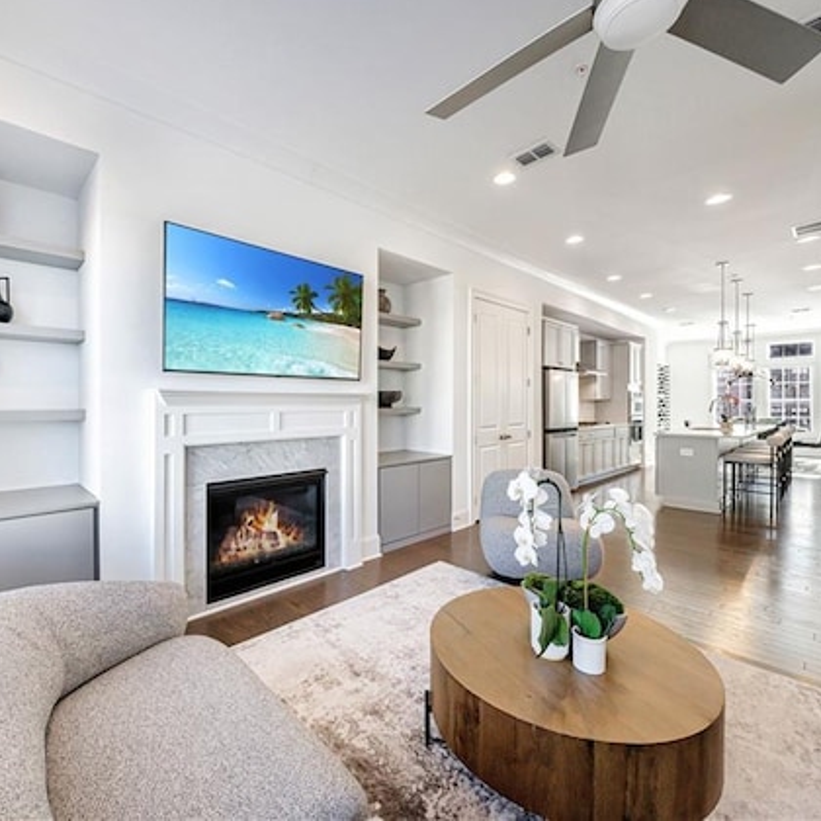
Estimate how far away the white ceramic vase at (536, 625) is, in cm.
155.6
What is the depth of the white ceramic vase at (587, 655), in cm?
147.3
